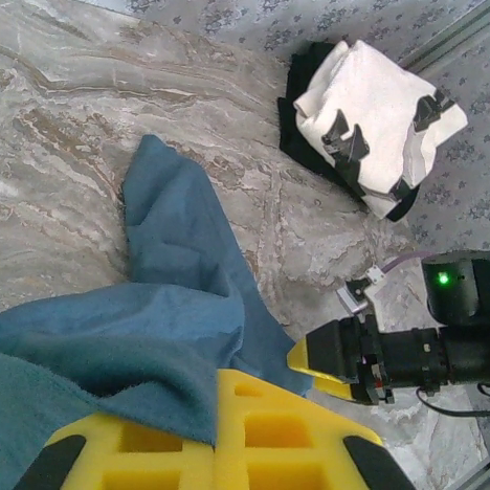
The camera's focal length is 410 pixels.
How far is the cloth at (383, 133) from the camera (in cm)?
64.7
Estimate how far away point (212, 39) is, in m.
0.613
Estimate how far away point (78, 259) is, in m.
0.397
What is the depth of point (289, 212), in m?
0.582
